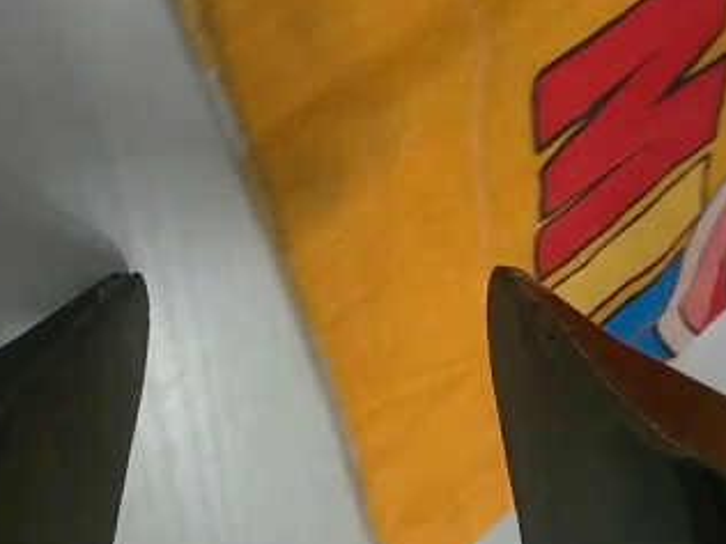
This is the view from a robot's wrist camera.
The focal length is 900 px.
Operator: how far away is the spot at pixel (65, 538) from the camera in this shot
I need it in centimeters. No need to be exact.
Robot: 11 cm.
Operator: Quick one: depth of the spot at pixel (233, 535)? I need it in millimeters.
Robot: 204 mm.
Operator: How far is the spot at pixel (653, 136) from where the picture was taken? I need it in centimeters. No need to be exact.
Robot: 23 cm.
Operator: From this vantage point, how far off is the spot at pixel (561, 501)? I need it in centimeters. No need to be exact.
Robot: 11 cm.
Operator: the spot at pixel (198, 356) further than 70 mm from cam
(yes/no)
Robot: Yes.
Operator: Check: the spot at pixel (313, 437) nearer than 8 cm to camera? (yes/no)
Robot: No.
